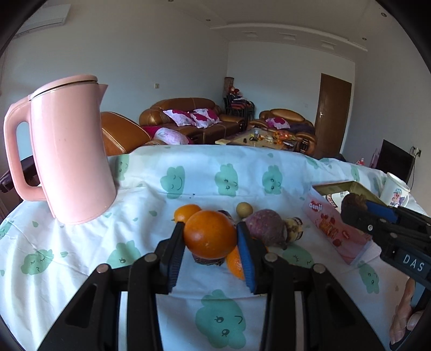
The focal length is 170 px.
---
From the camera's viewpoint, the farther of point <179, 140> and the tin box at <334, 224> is point <179, 140>.
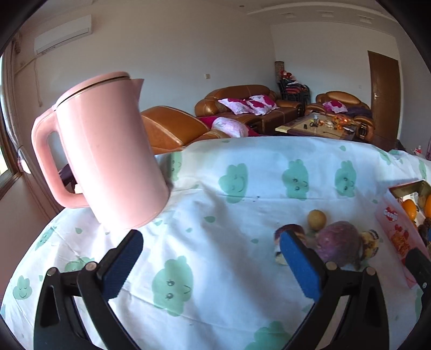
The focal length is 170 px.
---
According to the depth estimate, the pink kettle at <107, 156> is one hundred seventy-one millimetres from the camera.
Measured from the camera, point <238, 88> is two thousand five hundred sixty-eight millimetres away.
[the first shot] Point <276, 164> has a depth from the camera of three hundred fifteen millimetres.
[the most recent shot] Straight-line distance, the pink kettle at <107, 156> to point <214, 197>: one hundred sixty millimetres.
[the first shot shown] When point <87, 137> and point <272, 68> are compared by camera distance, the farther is point <272, 68>.
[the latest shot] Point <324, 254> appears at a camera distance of one hundred thirteen millimetres.
